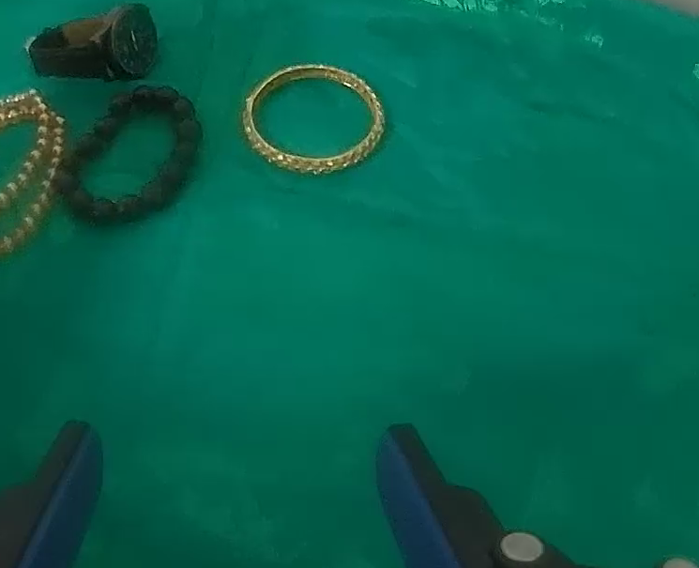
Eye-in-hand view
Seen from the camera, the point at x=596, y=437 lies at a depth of 21.2cm.
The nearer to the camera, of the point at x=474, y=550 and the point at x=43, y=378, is the point at x=474, y=550.
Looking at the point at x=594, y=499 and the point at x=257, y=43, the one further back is the point at x=257, y=43.
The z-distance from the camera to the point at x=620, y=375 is 22.4cm.
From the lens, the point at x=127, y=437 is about 19.8cm away.
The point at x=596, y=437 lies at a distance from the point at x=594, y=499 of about 2.5cm.
